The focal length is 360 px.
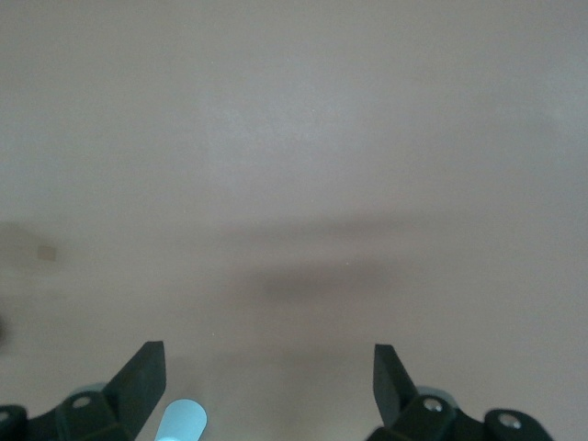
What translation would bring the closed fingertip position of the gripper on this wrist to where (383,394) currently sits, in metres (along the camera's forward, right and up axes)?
(-0.030, 0.044, -0.006)

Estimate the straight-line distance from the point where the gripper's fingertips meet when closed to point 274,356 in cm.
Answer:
47.5

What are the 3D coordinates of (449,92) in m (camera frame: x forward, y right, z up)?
(0.543, 0.236, 0.199)

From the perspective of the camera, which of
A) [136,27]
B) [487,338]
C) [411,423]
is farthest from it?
[487,338]

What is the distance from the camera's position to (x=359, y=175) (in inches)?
22.10

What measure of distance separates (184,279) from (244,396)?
0.763 feet

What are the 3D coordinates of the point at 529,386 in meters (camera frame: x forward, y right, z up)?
(0.616, 0.409, -0.288)

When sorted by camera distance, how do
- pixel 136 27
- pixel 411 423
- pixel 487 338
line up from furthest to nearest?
pixel 487 338, pixel 136 27, pixel 411 423

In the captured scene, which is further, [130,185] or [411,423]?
[130,185]

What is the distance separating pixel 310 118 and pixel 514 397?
59.8 centimetres

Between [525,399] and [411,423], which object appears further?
[525,399]

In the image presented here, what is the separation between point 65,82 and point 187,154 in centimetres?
21.4

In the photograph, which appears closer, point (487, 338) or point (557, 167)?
point (557, 167)

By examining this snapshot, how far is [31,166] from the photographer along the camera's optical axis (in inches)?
21.95

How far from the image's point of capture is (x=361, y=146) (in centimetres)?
55.5

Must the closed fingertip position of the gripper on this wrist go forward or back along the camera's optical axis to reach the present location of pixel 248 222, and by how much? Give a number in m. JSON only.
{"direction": "forward", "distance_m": 0.408}

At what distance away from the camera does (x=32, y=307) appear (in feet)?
1.945

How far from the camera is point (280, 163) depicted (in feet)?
1.831

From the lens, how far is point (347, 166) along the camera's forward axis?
1.835ft

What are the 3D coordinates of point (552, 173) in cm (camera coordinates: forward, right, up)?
(56.2, 40.9, 7.8)

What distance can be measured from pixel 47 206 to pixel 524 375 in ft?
2.793

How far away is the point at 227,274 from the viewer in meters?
0.585

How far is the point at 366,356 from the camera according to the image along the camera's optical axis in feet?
1.992

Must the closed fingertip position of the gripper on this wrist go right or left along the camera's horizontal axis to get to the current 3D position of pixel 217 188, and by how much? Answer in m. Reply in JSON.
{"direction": "left", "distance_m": 0.114}

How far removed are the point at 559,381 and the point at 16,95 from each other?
3.311 feet

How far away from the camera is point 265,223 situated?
1.878 ft

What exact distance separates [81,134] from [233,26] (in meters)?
0.289
